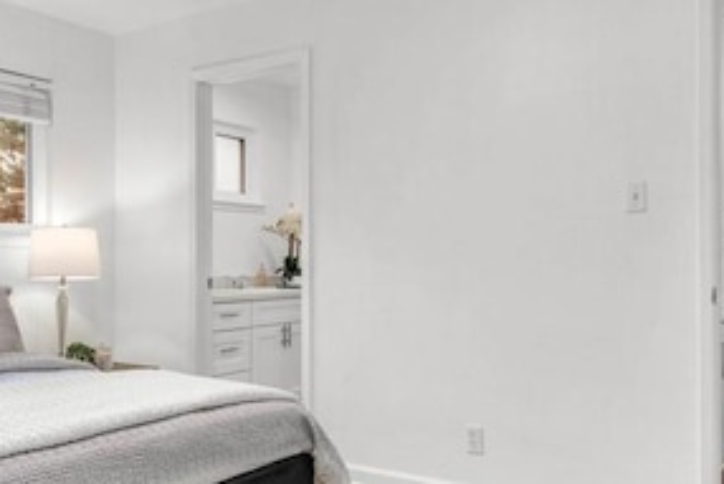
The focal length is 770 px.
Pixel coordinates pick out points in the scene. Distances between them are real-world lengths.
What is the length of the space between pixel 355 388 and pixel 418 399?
13.4 inches

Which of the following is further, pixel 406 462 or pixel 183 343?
pixel 183 343

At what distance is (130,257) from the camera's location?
4474 mm

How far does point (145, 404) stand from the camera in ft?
7.19

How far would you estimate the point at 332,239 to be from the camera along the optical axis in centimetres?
370

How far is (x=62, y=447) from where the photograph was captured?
1.83m

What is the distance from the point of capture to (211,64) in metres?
4.13

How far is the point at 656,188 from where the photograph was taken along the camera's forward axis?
289 cm

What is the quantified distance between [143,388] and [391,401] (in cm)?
138

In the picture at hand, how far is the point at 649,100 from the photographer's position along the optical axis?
2.92 meters

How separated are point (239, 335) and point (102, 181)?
1260mm

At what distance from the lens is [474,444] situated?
3262mm

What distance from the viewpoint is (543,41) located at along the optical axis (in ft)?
10.4

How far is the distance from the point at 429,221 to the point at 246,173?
105 inches

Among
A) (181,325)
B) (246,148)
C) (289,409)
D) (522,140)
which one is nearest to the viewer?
(289,409)

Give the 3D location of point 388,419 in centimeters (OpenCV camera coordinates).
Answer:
(11, 82, 351)

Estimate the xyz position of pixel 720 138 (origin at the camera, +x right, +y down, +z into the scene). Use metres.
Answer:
(1.32, -0.38, 2.94)

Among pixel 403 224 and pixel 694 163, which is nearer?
pixel 694 163

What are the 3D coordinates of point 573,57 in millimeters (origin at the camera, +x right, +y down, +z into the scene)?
(817, -718, 3087)

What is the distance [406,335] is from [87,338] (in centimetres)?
198

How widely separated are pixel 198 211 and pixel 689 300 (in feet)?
8.40

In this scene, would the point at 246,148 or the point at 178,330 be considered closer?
the point at 178,330

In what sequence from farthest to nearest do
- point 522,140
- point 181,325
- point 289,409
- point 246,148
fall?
point 246,148, point 181,325, point 522,140, point 289,409
